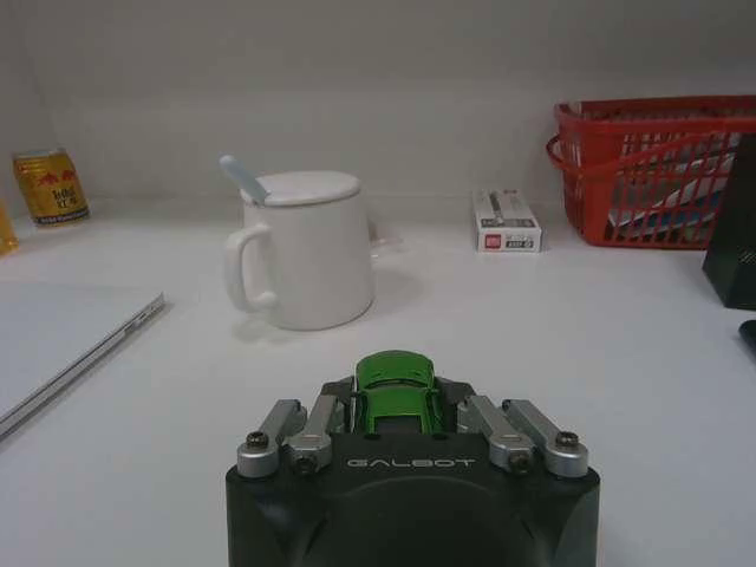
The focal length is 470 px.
For my lab report, what is the width of the white mug?
Answer:
roughly 101 mm
Depth reading at the white mug?
Answer:
roughly 312 mm
